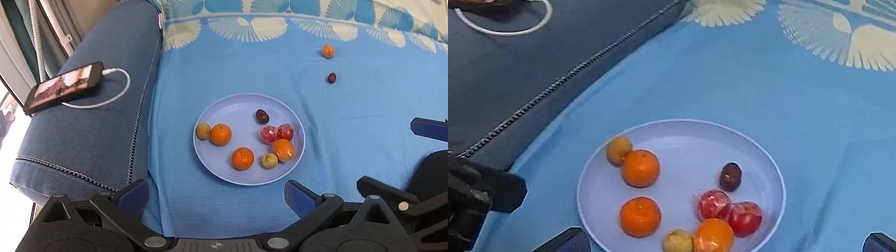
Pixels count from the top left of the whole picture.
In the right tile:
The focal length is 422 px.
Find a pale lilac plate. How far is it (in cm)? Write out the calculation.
Position in the image: (759, 157)
Endpoints: (577, 198), (784, 198)
Span in the image = 784 − 577 = 207 px
True span ≈ 19.6 cm
Distance = focal length × true span / span in the image = 422 × 19.6 / 207 = 40.0 cm
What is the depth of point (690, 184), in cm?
42.2
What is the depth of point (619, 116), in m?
0.503
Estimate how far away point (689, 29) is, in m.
0.694
